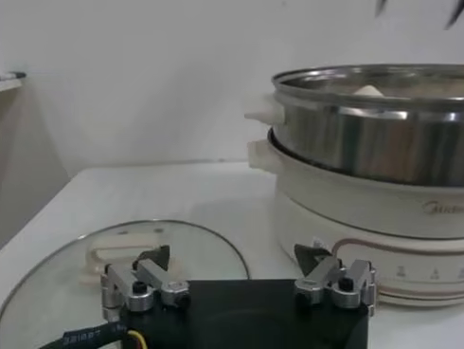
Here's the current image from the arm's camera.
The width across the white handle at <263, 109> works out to 4.2 cm.
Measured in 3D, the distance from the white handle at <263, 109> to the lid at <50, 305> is 32.8 cm.
